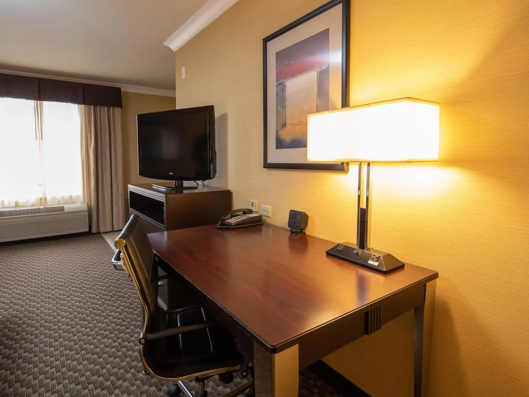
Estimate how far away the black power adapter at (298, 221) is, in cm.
172.1
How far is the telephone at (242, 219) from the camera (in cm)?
193.8
